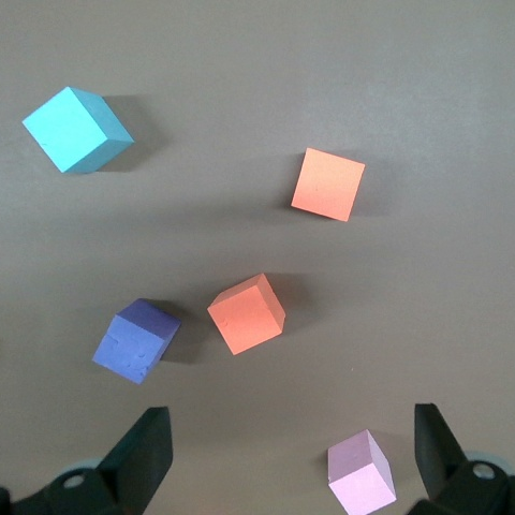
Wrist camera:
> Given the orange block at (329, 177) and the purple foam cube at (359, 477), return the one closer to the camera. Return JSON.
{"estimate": "orange block"}
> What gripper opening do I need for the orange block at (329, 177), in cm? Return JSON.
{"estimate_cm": 5.7}
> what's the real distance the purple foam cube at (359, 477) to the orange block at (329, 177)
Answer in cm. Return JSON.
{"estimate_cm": 34.2}
